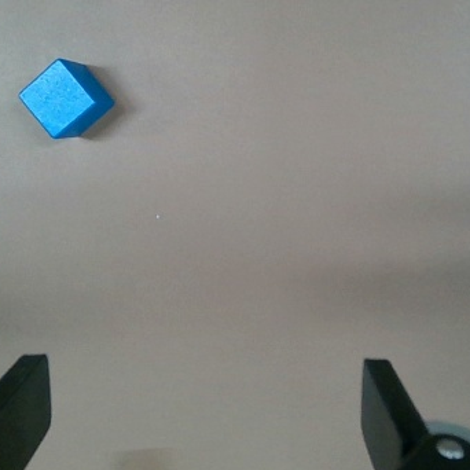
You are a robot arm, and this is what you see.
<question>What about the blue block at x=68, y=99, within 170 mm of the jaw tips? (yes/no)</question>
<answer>no</answer>
